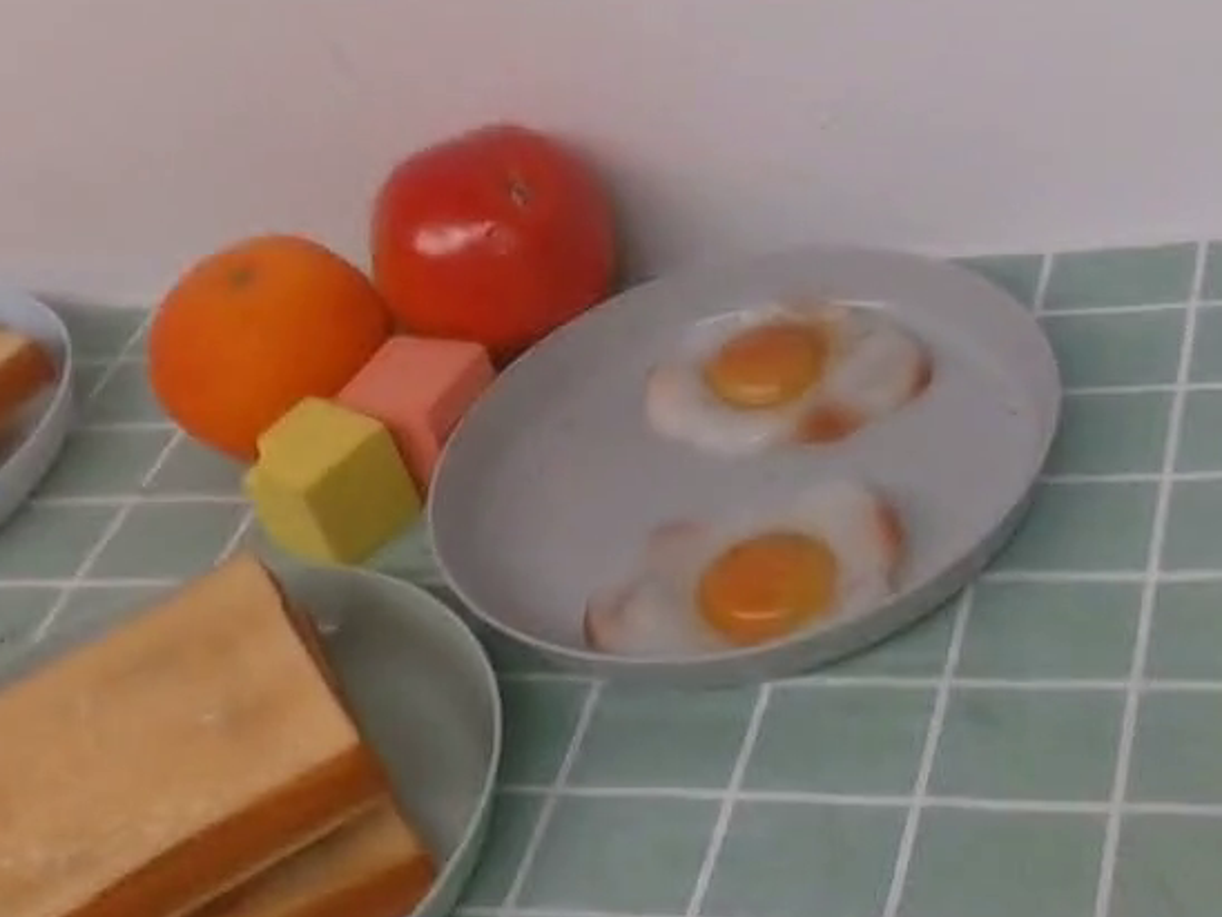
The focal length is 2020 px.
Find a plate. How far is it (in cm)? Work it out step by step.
Location: (560, 476)
Endpoints: (430, 523), (1059, 418)
Apparent size = sqrt((1059 - 430)**2 + (523 - 418)**2) = 638 px
True size ~ 18.3 cm
Distance from the camera = focal length * true size / apparent size = 2020 * 18.3 / 638 = 57.9 cm
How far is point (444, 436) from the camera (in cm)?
61.2
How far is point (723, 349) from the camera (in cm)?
63.0
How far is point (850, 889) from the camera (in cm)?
47.1
